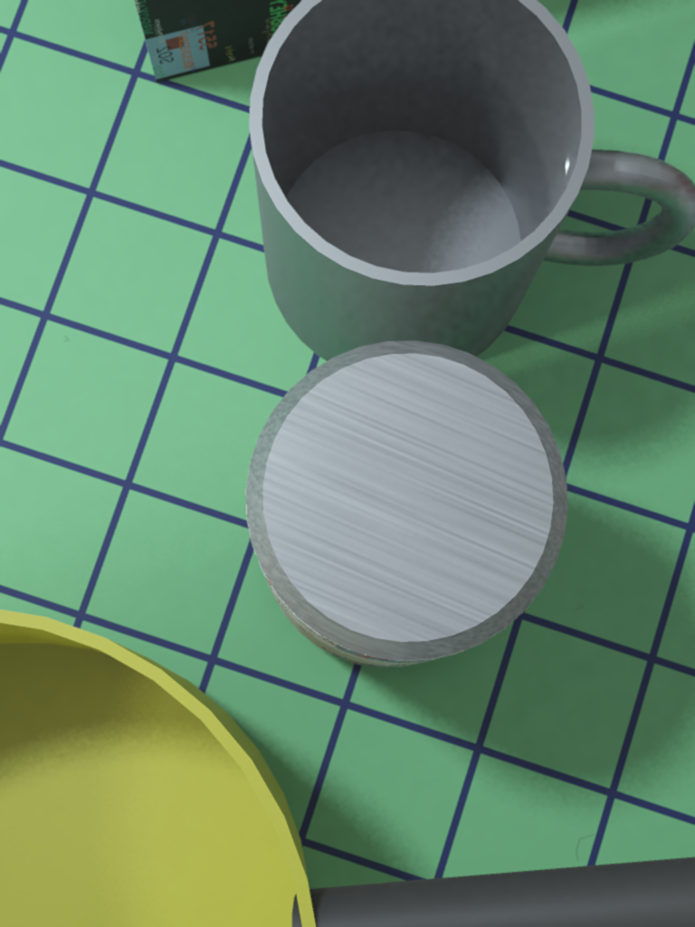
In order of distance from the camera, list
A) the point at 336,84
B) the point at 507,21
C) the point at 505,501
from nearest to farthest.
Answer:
the point at 505,501 → the point at 507,21 → the point at 336,84

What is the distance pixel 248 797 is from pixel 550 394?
0.151 meters

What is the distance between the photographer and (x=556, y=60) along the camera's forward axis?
1.180 ft

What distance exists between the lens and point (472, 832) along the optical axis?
0.431 metres

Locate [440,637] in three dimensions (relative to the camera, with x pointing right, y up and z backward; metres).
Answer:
(0.021, -0.039, -0.330)

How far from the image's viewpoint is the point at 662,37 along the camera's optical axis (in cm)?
47.0

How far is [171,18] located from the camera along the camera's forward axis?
0.424 meters

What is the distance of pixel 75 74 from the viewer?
0.464 meters

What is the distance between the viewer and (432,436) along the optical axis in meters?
0.337

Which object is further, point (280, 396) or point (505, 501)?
point (280, 396)

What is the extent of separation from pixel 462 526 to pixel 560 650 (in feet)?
0.392

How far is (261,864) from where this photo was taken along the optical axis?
42.4cm

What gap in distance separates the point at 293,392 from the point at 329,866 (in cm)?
16.0

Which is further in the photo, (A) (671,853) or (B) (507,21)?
(A) (671,853)

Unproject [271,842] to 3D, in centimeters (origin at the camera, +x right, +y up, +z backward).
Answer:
(-2.2, -10.9, -42.5)

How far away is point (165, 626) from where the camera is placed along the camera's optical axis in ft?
1.437

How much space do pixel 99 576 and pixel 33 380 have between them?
6.3 centimetres
